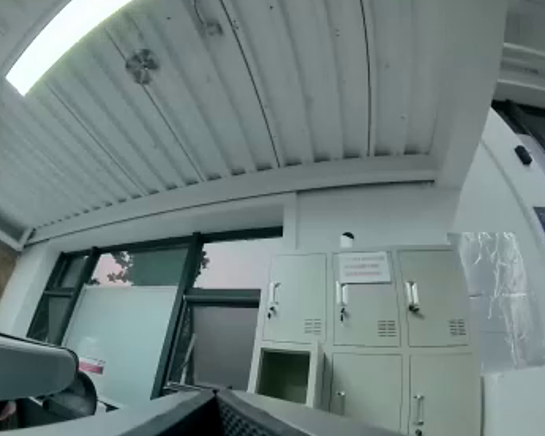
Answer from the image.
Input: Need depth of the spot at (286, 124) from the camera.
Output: around 1.81 m
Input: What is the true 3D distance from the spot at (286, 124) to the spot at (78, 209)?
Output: around 2.77 m
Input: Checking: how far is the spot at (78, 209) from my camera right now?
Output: around 2.55 m
